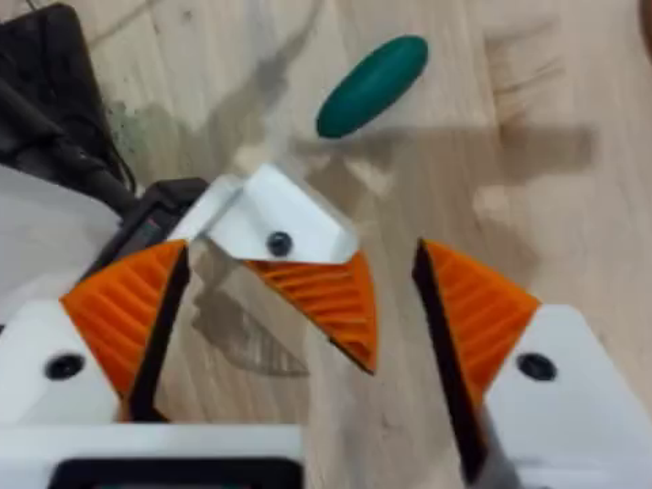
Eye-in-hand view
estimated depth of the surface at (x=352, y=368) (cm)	39.9
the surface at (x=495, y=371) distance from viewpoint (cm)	12.4
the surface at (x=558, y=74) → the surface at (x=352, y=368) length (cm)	25.7
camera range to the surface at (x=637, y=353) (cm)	36.3
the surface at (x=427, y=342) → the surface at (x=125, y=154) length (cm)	28.2
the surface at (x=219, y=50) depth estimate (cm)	36.7
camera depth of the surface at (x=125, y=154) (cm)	39.4
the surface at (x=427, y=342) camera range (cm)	38.6
